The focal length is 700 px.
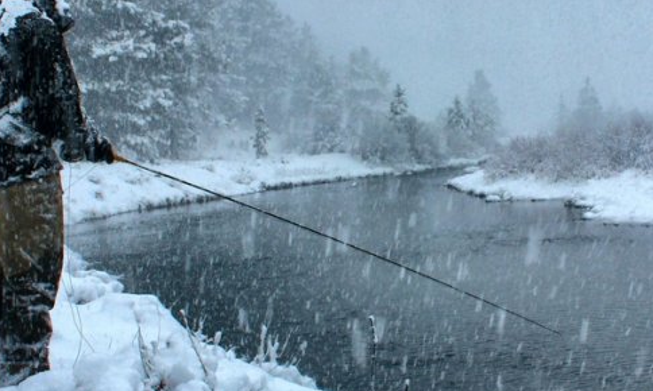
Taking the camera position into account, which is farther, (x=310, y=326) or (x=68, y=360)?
(x=310, y=326)

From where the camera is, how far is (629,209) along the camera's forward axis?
63.7 ft

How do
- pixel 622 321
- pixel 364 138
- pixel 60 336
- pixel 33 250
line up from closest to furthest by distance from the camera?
pixel 33 250 < pixel 60 336 < pixel 622 321 < pixel 364 138

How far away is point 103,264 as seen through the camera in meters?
14.8

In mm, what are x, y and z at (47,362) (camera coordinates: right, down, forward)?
(-1625, 973, 4799)

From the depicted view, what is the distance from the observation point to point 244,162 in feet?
136

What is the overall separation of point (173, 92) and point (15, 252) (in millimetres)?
31682

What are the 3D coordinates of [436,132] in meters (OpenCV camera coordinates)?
(9.74, -5.52, 61.03)

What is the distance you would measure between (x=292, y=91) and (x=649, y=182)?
47.0 meters

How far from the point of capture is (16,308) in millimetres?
4606

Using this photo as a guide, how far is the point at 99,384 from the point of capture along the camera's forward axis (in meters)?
4.24

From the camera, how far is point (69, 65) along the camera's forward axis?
466 cm

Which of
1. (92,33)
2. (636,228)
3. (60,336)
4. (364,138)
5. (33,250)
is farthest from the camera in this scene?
(364,138)

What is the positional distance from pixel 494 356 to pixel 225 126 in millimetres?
46414

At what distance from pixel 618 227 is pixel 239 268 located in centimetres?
997

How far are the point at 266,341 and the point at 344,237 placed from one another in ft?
28.7

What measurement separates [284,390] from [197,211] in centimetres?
2065

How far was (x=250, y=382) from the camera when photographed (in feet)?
16.4

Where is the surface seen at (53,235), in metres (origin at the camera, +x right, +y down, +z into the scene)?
(-1.59, 0.21, 4.67)

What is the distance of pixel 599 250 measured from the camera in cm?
1464

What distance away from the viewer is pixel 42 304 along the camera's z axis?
4.68m

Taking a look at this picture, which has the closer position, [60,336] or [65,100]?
[65,100]

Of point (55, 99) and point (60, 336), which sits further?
point (60, 336)
